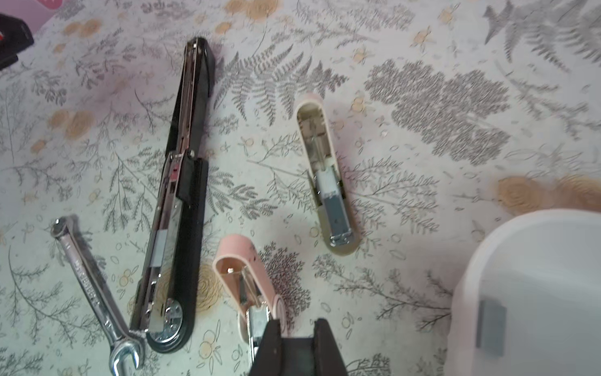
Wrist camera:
distance from camera to pixel (116, 226) ... 0.26 m
pixel (33, 66) depth estimate ... 0.40 m
depth to pixel (289, 180) ... 0.24 m
measured depth of pixel (114, 271) ... 0.25 m
pixel (33, 66) to pixel (116, 226) dist ... 0.33 m
lens-to-pixel (257, 87) distance ... 0.29 m
estimated 3D distance, pixel (114, 271) to pixel (289, 180) ... 0.17 m
depth to pixel (384, 269) ... 0.20 m
